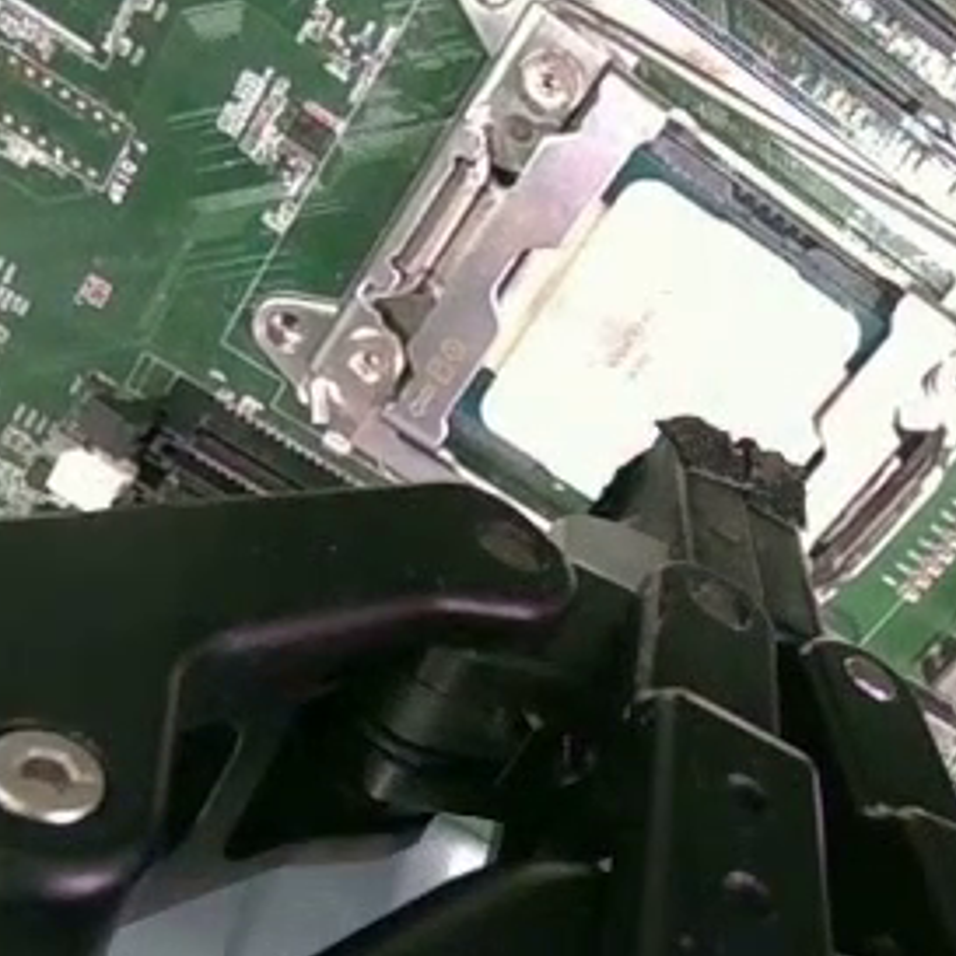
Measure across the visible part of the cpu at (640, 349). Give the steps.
Physical span ≈ 4.3 cm
Edge pixels: (546, 291), (808, 453)
Apparent span = √((808 - 546)² + (453 - 291)²) = 308 px
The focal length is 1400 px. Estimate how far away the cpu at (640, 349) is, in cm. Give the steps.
Distance from the camera = focal length · physical span / apparent span = 1400 · 4.3 / 308 = 19.5 cm
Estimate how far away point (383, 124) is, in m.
0.185
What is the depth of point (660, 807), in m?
0.086
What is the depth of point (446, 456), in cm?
20.3
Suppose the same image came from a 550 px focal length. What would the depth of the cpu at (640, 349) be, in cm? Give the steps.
Distance from the camera = focal length · physical span / apparent span = 550 · 4.3 / 308 = 7.7 cm
